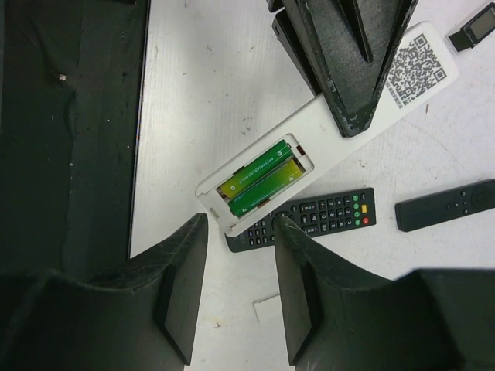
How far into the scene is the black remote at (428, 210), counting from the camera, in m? Estimated at 0.383 m.
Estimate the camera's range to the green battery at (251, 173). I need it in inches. Close to 6.3 in.
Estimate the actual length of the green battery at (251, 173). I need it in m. Best guess, 0.042 m.
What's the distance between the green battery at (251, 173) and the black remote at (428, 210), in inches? Just about 12.7 in.
